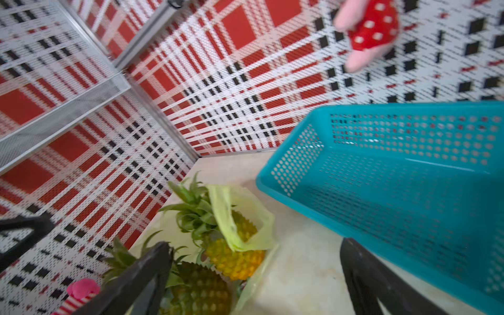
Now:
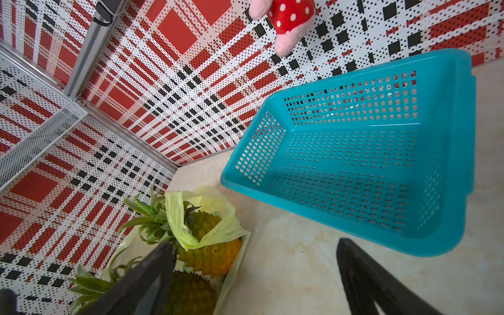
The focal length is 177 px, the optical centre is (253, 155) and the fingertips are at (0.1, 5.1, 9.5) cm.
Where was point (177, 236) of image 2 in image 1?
[226, 234]
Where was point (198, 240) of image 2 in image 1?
[243, 243]
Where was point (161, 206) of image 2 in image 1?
[202, 197]
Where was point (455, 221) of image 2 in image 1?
out of view
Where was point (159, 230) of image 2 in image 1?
[198, 221]
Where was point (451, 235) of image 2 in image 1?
out of view
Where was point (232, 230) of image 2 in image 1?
[269, 238]
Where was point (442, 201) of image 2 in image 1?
out of view
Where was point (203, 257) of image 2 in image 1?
[230, 257]
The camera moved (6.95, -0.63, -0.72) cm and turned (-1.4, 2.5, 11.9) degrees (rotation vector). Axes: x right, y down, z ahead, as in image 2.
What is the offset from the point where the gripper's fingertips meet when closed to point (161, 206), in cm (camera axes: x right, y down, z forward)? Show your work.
Match in image 1: (202, 197)
Lens distortion: small
Corrected for the turn = (202, 197) rotated by (1.4, -2.5, -11.9) degrees = (203, 203)
Disparity in x = 203 - 161 = 42 px
Pixels from centre = 203 - 253 = -50 px
Depth = (focal length * move right - pixels from centre * move ahead) / disparity = (177 * 6.95 - (-50) * (-0.72)) / 42 = (1230.15 - 36) / 42 = 1194.15 / 42 = 28.4 cm
Right of the camera ~ -14.8 cm
Down from the camera ~ 7.8 cm
Offset = (right, down, depth) - fingertips = (-14.8, 7.8, 28.4) - (0.1, 5.1, 9.5) = (-14.9, 2.7, 18.9) cm
Is that point where the fingertips would close? no
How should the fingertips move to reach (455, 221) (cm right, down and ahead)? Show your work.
Match in image 1: out of view, so can't triangulate
Estimated depth ~ 14.5 cm
Right of the camera ~ 16.6 cm
Down from the camera ~ 5.1 cm
Offset = (right, down, depth) - fingertips = (16.6, 5.1, 14.5) - (0.1, 5.1, 9.5) = (16.5, 0.0, 5.0) cm
Is that point where the fingertips would close? no
